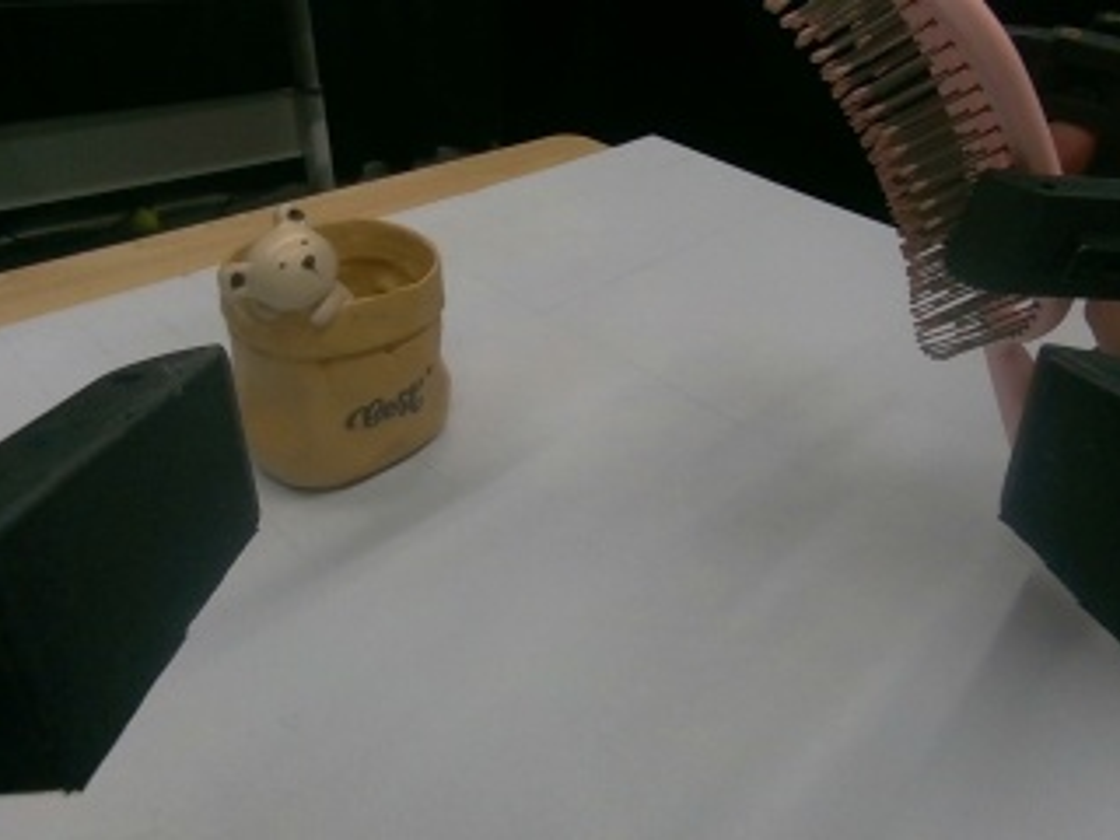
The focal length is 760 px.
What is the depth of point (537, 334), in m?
0.39
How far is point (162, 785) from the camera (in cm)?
19.9
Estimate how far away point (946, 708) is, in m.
0.24
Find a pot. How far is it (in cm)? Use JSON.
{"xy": [337, 358], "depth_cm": 25.8}
